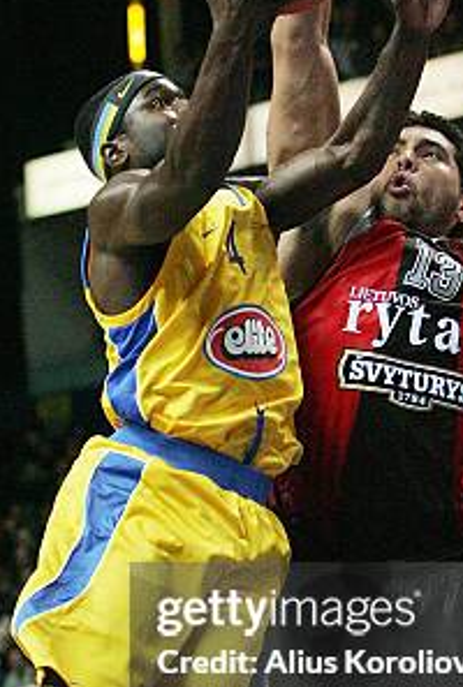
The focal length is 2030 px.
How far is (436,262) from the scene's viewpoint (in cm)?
485

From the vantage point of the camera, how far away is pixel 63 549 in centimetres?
446

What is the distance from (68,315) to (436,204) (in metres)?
12.7

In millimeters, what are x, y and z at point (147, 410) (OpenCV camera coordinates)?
(-187, 148, 4486)

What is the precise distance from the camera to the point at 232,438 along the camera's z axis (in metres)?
4.44

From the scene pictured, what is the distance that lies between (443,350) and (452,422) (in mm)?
171

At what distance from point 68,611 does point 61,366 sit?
13.3 m

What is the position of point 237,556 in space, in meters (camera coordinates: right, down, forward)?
(0.01, 0.46, 4.40)

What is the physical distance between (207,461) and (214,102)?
80cm

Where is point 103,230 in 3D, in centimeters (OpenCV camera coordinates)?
(-28, -25, 448)

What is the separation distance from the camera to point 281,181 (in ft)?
15.4

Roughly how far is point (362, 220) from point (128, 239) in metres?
0.80

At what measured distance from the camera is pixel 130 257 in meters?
4.49

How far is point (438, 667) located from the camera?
15.2 ft

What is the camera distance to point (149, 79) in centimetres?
475

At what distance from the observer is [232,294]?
451cm

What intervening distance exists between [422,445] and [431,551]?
0.25 m

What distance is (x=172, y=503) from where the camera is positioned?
4.41m
